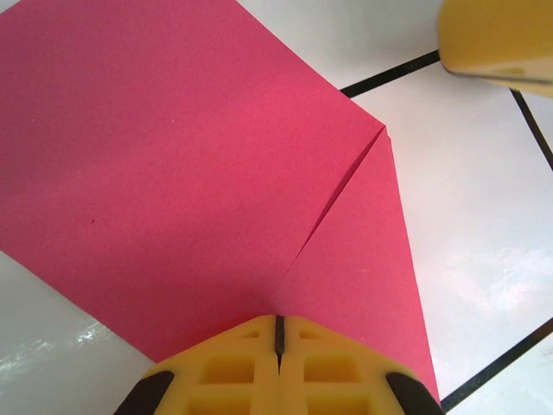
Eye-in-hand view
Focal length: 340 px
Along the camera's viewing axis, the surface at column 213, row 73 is 4.0 inches out.
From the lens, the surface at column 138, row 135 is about 3.8 inches away.
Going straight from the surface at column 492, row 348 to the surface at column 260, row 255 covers 3.2 inches.
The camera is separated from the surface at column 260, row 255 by 3.9 inches.
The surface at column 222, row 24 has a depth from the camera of 4.1 inches.
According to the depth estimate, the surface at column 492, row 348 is 4.3 inches from the camera.
